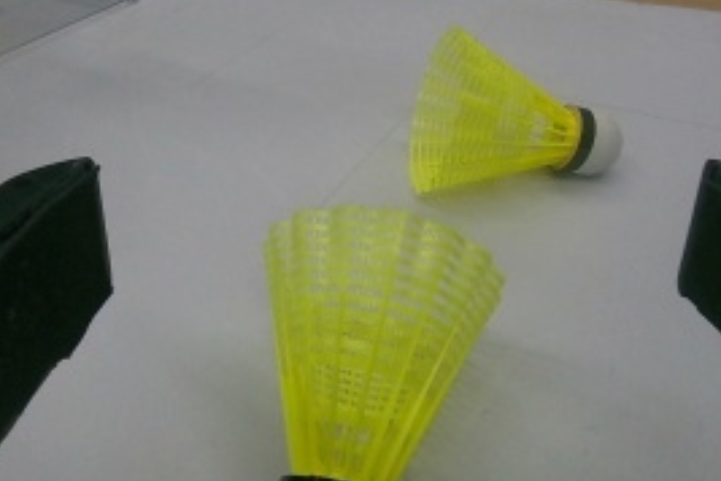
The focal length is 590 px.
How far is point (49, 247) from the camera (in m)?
0.073
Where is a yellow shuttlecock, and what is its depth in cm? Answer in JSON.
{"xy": [382, 282], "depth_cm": 13.2}
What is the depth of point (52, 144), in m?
0.279
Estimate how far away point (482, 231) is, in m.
0.216
